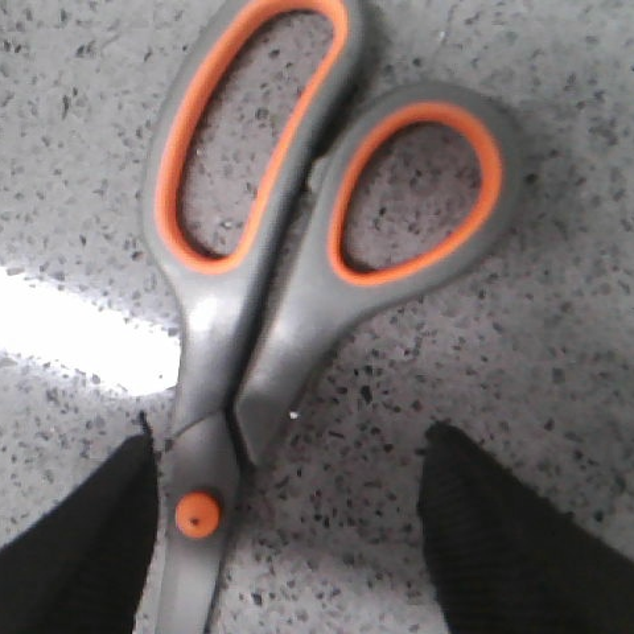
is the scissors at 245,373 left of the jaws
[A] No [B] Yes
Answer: [B]
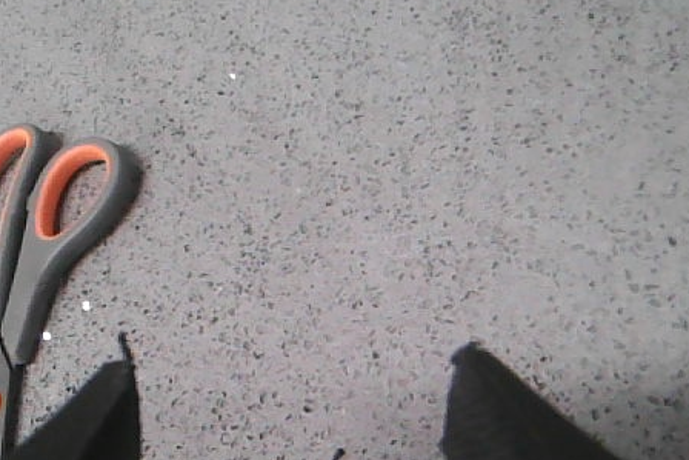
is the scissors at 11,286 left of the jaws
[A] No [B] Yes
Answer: [B]
